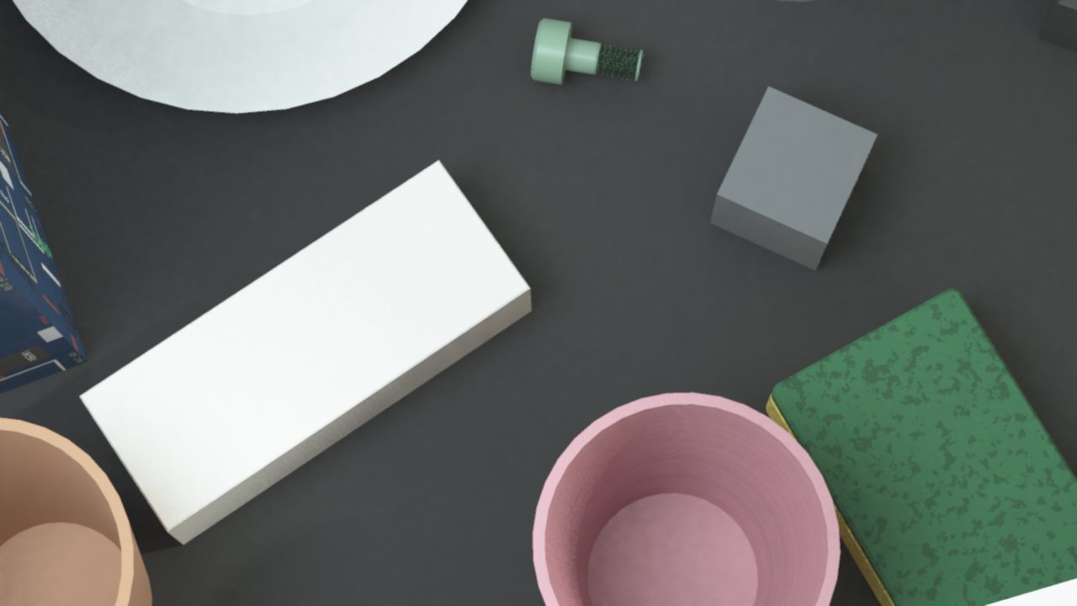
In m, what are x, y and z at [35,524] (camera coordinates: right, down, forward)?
(-0.146, 0.064, 0.628)

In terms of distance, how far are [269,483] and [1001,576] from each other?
21.0cm

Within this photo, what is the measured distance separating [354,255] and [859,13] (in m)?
0.176

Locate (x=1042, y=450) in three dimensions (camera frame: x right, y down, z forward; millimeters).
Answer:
(142, 42, 610)

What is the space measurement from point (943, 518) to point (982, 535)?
1.2cm

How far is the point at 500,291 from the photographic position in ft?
2.034

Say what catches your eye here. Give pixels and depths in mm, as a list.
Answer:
- bolt [576, 55]: 652 mm

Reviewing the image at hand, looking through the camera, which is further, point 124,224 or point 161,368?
point 124,224

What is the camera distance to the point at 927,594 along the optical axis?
60.1 cm

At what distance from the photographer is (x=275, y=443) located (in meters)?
0.610

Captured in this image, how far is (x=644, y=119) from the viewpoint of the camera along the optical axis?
0.662 meters

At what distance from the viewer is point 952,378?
2.019 feet

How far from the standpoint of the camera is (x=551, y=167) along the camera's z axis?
0.658 metres

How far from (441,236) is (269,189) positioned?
65mm

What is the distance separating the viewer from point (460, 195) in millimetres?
627

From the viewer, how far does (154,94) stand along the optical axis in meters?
0.646
